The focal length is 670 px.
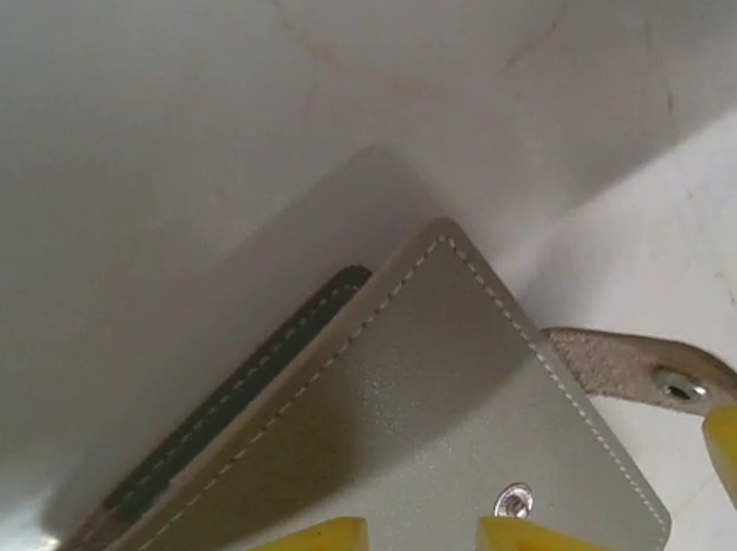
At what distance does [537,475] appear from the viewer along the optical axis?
0.425 feet

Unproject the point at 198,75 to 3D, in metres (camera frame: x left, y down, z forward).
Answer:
(0.025, -0.030, 0.104)

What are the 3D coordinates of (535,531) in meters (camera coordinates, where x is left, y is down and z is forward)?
(-0.021, 0.032, 0.081)

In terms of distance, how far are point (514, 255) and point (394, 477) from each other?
5.1cm

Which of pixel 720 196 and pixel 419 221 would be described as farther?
pixel 720 196

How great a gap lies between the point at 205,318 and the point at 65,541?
0.04 metres

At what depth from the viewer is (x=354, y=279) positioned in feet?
0.39

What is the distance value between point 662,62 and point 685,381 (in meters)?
0.07

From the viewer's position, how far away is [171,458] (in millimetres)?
110

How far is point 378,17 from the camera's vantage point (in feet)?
0.37

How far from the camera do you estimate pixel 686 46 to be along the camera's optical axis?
0.14m

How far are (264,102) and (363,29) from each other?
0.02 meters

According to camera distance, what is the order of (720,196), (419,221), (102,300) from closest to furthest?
(102,300) < (419,221) < (720,196)

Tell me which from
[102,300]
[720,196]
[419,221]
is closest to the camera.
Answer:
[102,300]

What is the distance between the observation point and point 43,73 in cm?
9.5

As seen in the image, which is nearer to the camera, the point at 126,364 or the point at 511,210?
the point at 126,364

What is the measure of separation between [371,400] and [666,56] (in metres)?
0.10

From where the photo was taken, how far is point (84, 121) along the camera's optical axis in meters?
0.10

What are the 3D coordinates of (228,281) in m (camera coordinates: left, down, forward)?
(0.023, 0.001, 0.112)

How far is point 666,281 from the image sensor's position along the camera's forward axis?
0.511 ft

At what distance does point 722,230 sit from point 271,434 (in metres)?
0.12

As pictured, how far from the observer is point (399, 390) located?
0.11 m

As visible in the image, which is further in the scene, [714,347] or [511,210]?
[714,347]
